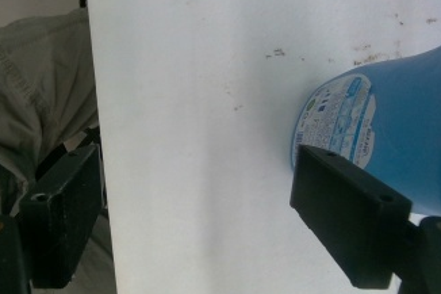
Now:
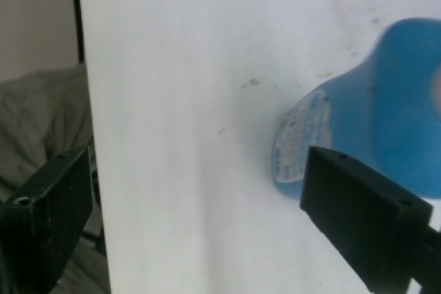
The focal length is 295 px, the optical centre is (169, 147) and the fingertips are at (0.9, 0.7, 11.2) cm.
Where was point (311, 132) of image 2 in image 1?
[347, 126]
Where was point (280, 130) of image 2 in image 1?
[305, 111]
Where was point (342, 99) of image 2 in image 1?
[395, 98]
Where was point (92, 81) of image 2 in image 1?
[96, 42]
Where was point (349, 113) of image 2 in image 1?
[403, 118]
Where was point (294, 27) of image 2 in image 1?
out of view
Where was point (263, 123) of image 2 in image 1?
[285, 101]
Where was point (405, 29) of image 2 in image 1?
out of view
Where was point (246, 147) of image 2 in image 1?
[265, 126]
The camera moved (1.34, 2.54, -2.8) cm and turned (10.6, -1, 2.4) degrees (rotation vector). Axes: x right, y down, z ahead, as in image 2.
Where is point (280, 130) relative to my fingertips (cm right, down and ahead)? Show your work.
In image 1: (305, 111)
Lens distortion: small
Without the rotation = (305, 111) rotated by (-10.6, 1, -2.4) degrees = (310, 160)
Disparity in x = 310 - 280 = 30 px
Pixels from centre = 310 - 169 = 141 px
Depth = (focal length × move right - pixels from centre × move ahead) / disparity = (295 × 1.34 - 141 × (-2.8)) / 30 = (395.3 - (-394.8)) / 30 = 790.1 / 30 = 26.3 cm
Right of the camera = (x - centre x) × depth / focal length = (280 - 169) × 26.3 / 295 = 9.9 cm
Down from the camera = (y - centre y) × depth / focal length = (130 - 147) × 26.3 / 295 = -1.5 cm
From the fingertips = (right, down, depth) - fingertips = (9.9, -1.5, 26.3) - (0.9, 0.7, 11.2) = (9.0, -2.2, 15.1) cm
If I closed now, would that point be between the fingertips? no
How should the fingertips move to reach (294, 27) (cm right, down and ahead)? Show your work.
In image 1: out of view, so can't triangulate
Depth by eye ≈ 29.2 cm
Right of the camera = (x - centre x) × depth / focal length = (294 - 169) × 29.2 / 295 = 12.4 cm
Down from the camera = (y - centre y) × depth / focal length = (27 - 147) × 29.2 / 295 = -11.9 cm
From the fingertips = (right, down, depth) - fingertips = (12.4, -11.9, 29.2) - (0.9, 0.7, 11.2) = (11.5, -12.6, 18.0) cm
If I closed now, would that point be between the fingertips? no
